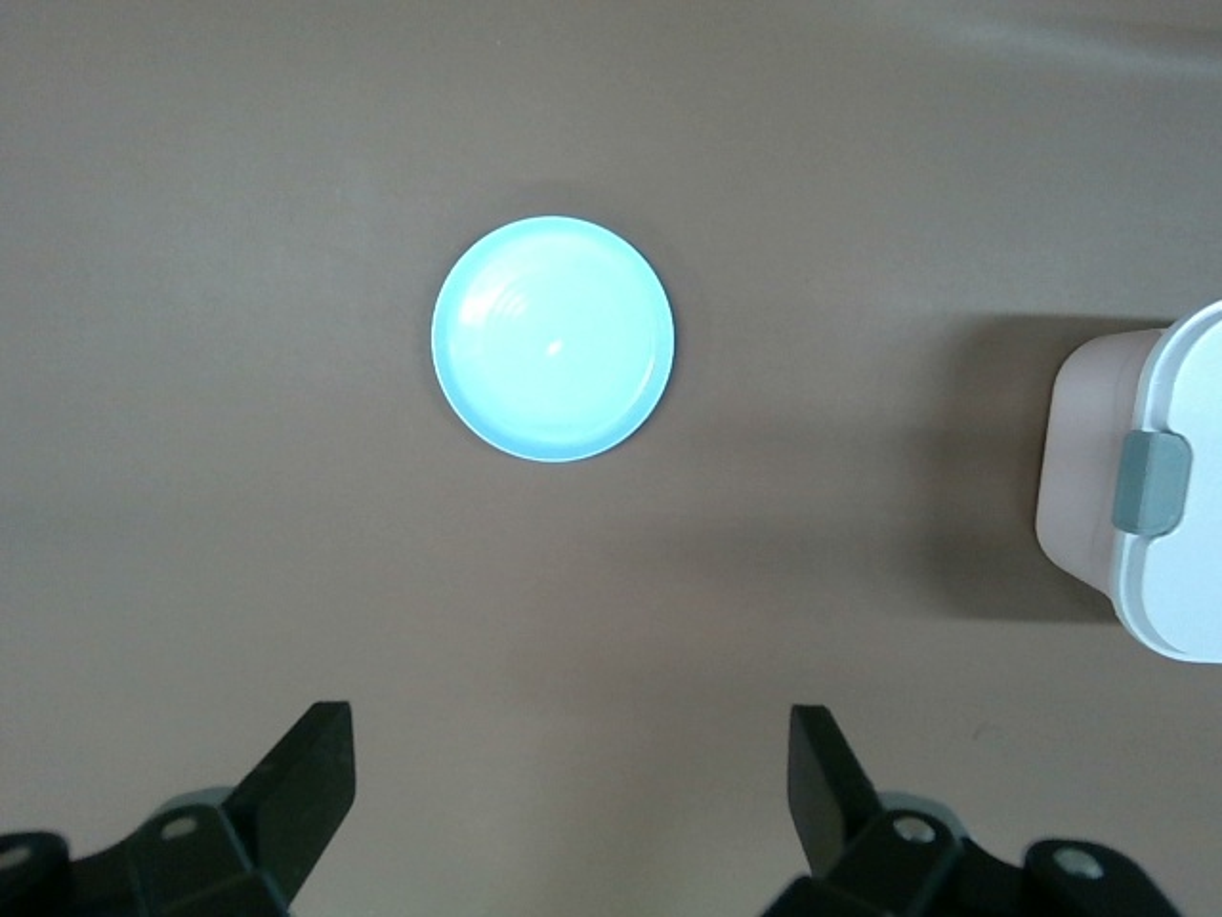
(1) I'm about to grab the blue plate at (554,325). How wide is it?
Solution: 18.7 centimetres.
